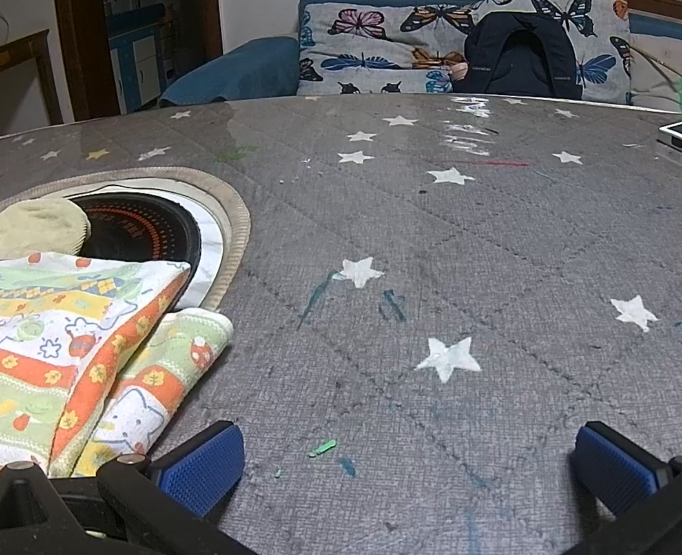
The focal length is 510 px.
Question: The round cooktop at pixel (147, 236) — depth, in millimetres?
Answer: Roughly 301 mm from the viewpoint.

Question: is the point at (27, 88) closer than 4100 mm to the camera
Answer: Yes

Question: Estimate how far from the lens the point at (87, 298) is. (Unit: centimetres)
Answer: Its depth is about 21.3 cm.

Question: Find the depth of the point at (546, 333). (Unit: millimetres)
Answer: Depth: 199 mm.

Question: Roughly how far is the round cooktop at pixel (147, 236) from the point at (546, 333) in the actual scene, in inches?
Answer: My estimate is 9.2 in.

